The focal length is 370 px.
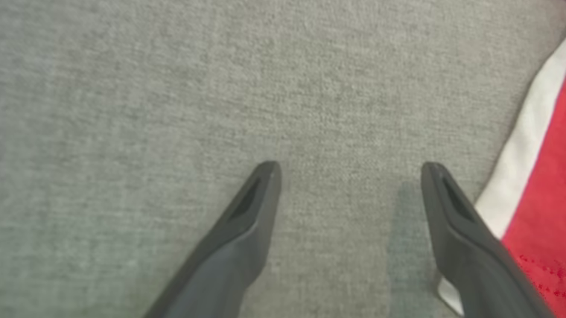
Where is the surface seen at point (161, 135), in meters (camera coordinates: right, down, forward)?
(-0.027, -0.005, 0.088)

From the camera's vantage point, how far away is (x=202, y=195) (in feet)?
0.281

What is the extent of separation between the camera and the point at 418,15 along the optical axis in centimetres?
12.1

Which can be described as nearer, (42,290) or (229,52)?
(42,290)

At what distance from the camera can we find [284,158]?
0.093m

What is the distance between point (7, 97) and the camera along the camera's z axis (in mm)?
83

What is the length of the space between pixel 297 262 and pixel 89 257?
0.139 feet

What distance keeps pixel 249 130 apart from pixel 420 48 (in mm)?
66

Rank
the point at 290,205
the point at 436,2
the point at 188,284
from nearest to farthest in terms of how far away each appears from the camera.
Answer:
1. the point at 188,284
2. the point at 290,205
3. the point at 436,2

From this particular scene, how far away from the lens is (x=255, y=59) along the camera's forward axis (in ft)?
0.327

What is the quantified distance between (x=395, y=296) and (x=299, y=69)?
0.214 ft

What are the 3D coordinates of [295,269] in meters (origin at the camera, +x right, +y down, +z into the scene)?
(0.003, 0.026, 0.085)

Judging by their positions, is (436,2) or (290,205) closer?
(290,205)

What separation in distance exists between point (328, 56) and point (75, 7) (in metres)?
0.064

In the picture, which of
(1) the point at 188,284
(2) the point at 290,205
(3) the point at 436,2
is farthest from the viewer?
(3) the point at 436,2

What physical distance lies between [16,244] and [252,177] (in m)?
0.046

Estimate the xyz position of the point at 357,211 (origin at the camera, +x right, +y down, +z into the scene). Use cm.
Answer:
(1.9, 1.4, 9.3)

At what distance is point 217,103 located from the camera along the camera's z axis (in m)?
0.093

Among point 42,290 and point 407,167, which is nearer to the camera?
point 42,290

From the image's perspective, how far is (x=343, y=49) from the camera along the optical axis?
0.355 feet

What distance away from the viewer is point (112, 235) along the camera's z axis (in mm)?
80

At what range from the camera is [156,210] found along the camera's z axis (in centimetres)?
8.3
